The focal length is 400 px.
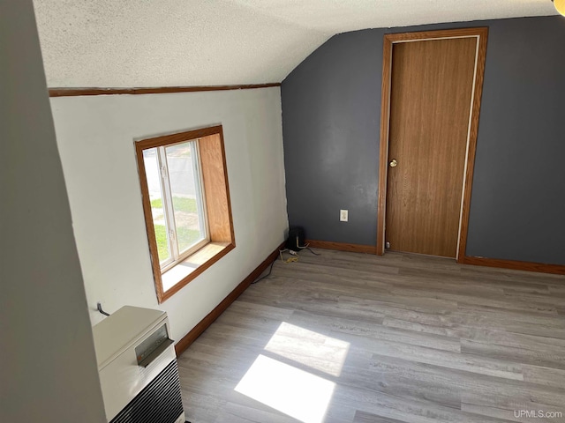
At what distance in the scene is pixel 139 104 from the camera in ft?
7.08

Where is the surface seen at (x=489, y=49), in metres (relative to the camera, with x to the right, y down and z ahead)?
(1.58, -1.24, 3.10)

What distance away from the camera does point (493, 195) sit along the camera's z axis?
132 inches

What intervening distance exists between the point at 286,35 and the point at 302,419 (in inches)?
93.5

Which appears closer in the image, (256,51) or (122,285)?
(122,285)

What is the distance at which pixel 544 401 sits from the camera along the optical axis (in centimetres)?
208

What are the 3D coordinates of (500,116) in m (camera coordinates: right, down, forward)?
(1.72, -0.75, 3.19)

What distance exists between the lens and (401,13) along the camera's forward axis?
2670 millimetres

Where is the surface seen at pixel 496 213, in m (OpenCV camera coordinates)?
(1.79, 0.02, 3.39)

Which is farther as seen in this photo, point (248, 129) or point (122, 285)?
point (248, 129)

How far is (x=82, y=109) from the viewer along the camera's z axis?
1825 mm

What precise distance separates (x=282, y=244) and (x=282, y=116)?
4.16 ft

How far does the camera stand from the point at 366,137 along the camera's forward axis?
364cm

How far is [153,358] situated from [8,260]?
138cm

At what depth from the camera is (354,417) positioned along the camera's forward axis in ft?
6.70

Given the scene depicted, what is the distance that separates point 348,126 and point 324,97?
1.13ft

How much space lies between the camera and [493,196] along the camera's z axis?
3359mm

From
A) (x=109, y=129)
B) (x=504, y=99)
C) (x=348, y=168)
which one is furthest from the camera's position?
(x=348, y=168)

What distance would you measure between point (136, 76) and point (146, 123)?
29 cm

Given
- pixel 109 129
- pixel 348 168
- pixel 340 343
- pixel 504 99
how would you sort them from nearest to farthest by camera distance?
pixel 109 129 → pixel 340 343 → pixel 504 99 → pixel 348 168

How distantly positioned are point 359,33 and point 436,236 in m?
1.92

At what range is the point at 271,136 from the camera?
3.72 m

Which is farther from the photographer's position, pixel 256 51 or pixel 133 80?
pixel 256 51
